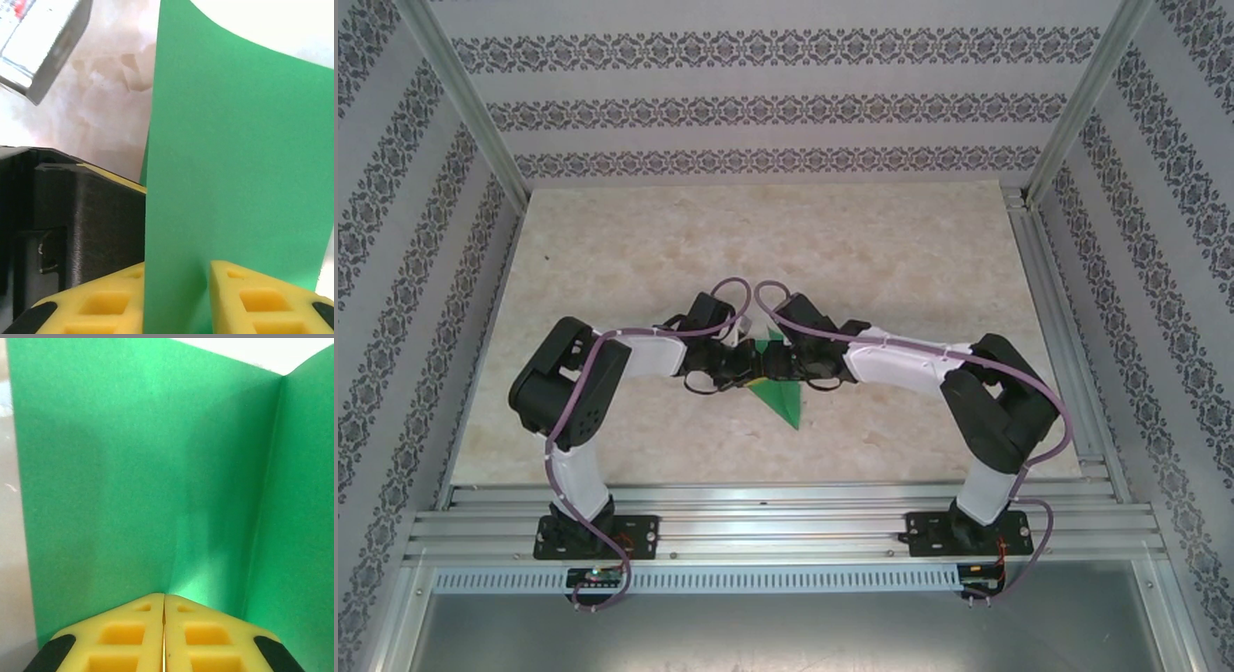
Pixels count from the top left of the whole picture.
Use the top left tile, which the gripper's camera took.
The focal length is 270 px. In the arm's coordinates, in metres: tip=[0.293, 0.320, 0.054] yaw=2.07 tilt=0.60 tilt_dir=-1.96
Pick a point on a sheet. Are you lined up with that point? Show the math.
Sheet: at (254, 152)
Going straight down, the gripper lands at: (185, 273)
Error right in the image ≈ 0.019 m
Error up in the image ≈ 0.042 m
Image right, in the arm's axes = (cos(yaw), sin(yaw)) = (cos(2.07), sin(2.07)) = (-0.479, 0.878)
Image up, in the arm's axes = (-sin(yaw), cos(yaw)) = (-0.878, -0.479)
Move = error right * image right + error up * image up = 0.019 * (-0.479, 0.878) + 0.042 * (-0.878, -0.479) = (-0.046, -0.003) m
Target = tip + move = (0.293, 0.320) + (-0.046, -0.003) = (0.247, 0.317) m
Distance to move = sqrt((-0.046)^2 + (-0.003)^2) = 0.046 m
Lined up (within 0.02 m)? 0.046 >= 0.02, so no
